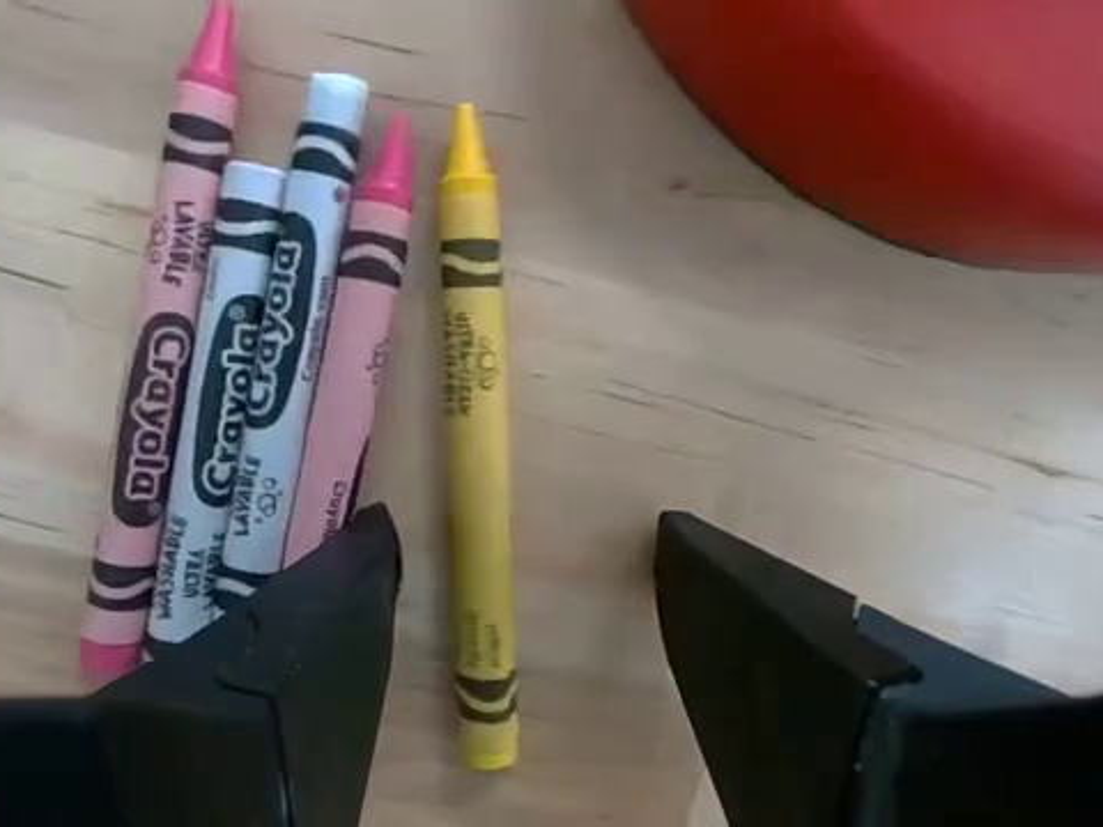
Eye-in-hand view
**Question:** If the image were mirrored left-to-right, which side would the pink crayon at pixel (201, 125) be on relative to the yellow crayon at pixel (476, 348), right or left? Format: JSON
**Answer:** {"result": "right"}

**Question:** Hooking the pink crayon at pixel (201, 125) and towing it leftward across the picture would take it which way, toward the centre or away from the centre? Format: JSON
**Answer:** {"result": "away from the centre"}

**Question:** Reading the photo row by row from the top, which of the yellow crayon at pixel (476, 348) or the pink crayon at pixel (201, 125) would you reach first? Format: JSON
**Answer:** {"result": "the pink crayon"}

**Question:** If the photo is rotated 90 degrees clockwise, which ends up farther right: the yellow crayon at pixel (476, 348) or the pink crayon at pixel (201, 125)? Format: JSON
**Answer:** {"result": "the pink crayon"}

